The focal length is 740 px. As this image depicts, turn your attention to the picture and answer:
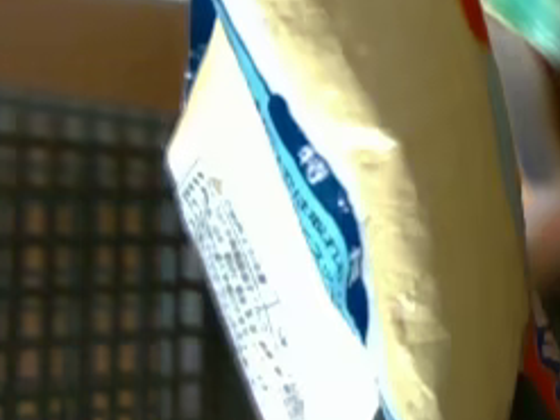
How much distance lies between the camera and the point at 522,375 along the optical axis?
0.082m

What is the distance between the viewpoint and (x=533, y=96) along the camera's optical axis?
0.246 m

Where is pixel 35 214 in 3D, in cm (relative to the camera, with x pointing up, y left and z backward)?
(-0.2, 16.8, -57.4)

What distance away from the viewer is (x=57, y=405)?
578 mm

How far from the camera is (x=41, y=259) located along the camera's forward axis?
0.575 meters

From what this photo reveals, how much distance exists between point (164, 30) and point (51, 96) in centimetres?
50.8

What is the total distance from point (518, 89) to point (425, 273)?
0.616 feet

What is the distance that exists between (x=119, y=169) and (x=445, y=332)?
0.541 m

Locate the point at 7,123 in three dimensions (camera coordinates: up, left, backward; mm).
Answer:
(62, 186, -571)

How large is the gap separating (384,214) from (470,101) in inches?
0.74

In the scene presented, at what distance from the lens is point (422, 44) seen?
8.6 centimetres

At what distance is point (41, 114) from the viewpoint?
0.583 metres

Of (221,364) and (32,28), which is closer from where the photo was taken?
(221,364)

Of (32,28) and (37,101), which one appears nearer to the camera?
(37,101)

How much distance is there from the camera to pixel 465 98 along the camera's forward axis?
0.086 meters

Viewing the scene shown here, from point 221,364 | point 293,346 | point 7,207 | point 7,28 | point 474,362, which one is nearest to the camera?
point 474,362

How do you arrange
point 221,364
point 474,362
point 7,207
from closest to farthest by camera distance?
point 474,362
point 7,207
point 221,364

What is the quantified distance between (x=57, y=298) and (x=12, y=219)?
0.211ft

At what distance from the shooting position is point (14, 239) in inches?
22.40

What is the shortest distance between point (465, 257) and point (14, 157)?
532 mm

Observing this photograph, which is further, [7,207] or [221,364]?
[221,364]

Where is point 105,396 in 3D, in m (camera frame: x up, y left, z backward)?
(-0.136, 0.122, -0.589)

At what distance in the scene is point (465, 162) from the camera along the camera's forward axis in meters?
0.083
